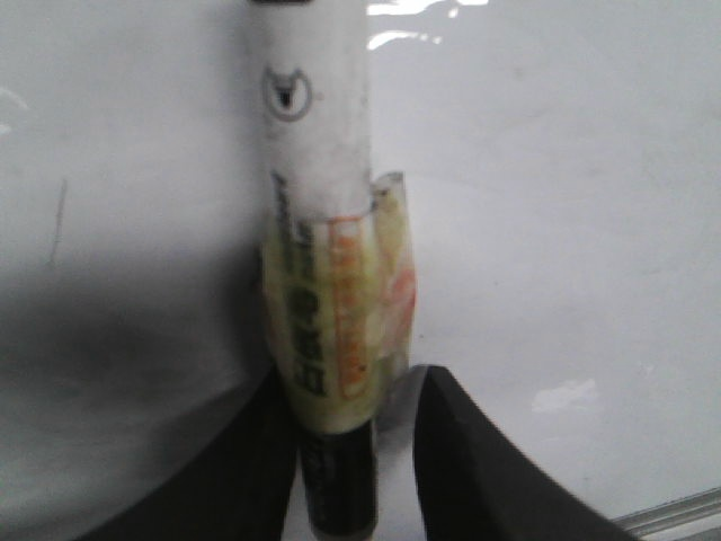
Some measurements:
I want to know how far the marker near (x=321, y=225) is from the camera. Report lengths in millimetres. Return JSON. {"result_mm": 74}
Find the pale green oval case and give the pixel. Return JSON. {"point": null}
